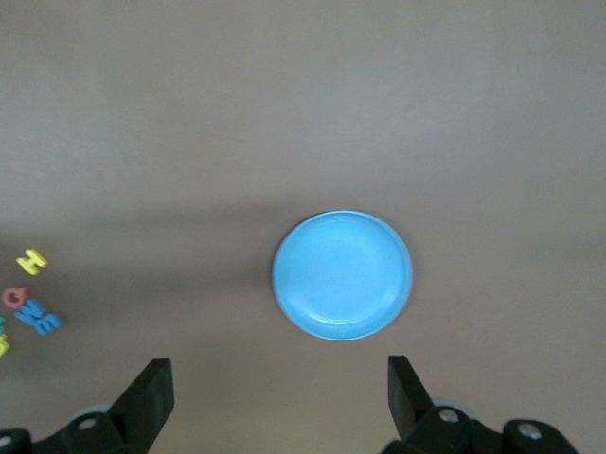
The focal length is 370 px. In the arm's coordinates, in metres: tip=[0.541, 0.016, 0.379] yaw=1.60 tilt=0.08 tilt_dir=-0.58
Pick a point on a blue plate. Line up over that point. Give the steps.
Blue plate: at (342, 274)
Where the gripper would land: (306, 225)
Gap right in the image ≈ 0.053 m
Gap up in the image ≈ -0.078 m
Image right, in the arm's axes = (cos(yaw), sin(yaw)) = (cos(1.60), sin(1.60)) = (-0.029, 1.000)
Image up, in the arm's axes = (-sin(yaw), cos(yaw)) = (-1.000, -0.029)
Move = gap right · image right + gap up · image up = 0.053 · (-0.029, 1.000) + (-0.078) · (-1.000, -0.029) = (0.076, 0.055) m
New position = tip + move = (0.541, 0.016) + (0.076, 0.055) = (0.617, 0.071) m
Length of the move = √(0.076² + 0.055²) = 0.094 m
Lined up before moving (within 0.02 m)? 0.094 ≥ 0.02, so no
